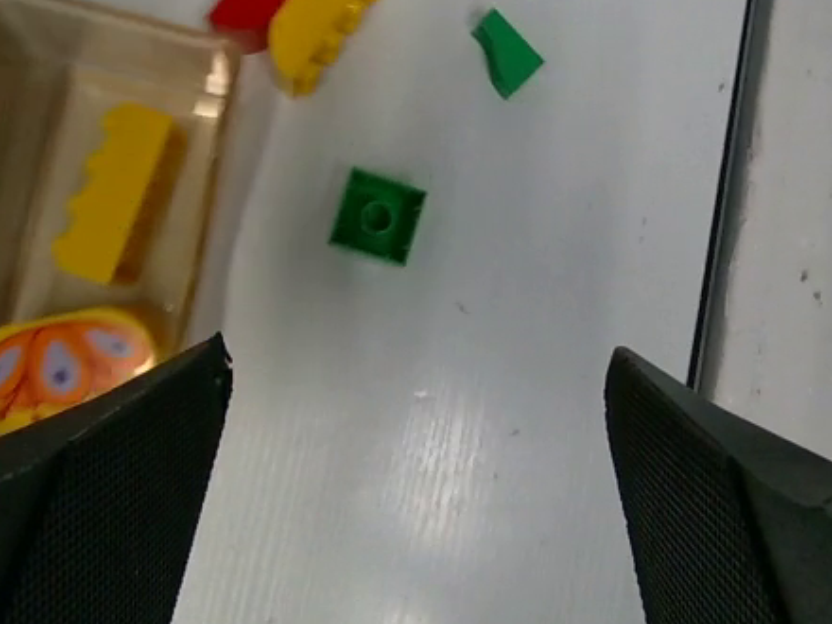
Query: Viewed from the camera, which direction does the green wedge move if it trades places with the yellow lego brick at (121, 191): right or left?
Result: Left
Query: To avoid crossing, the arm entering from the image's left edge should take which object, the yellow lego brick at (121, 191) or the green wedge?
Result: The yellow lego brick
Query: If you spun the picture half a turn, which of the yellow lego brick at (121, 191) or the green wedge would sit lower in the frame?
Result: The green wedge
